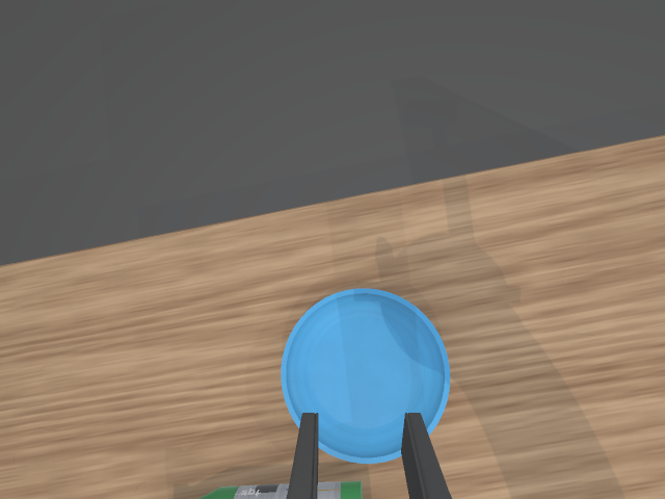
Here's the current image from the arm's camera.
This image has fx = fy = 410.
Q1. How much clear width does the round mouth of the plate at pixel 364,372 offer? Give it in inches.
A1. 5

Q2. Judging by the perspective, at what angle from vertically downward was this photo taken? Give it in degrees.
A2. 12

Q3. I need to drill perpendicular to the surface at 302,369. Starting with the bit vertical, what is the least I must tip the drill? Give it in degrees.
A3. 21

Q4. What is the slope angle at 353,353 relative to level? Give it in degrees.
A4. 0

